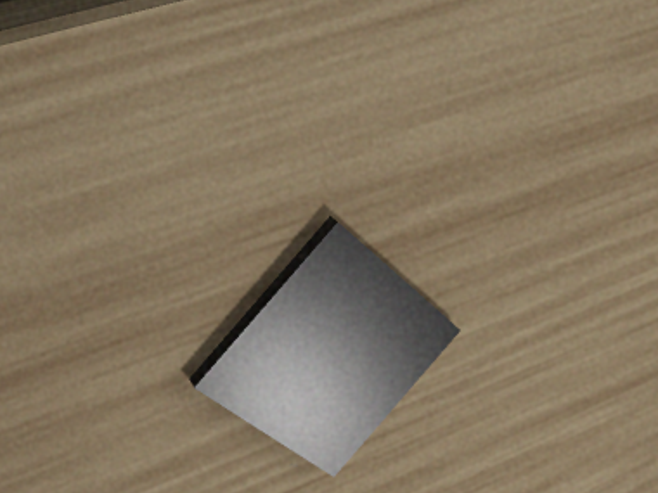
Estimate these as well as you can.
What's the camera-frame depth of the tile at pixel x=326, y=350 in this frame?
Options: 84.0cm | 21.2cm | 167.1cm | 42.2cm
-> 21.2cm
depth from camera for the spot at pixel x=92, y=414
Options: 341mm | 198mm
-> 198mm
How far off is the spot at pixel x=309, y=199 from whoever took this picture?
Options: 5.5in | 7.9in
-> 7.9in
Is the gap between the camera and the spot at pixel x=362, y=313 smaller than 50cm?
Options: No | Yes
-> Yes
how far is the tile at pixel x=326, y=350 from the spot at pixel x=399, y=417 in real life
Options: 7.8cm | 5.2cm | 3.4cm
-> 3.4cm
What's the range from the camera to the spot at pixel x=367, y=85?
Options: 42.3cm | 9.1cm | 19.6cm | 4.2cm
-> 19.6cm
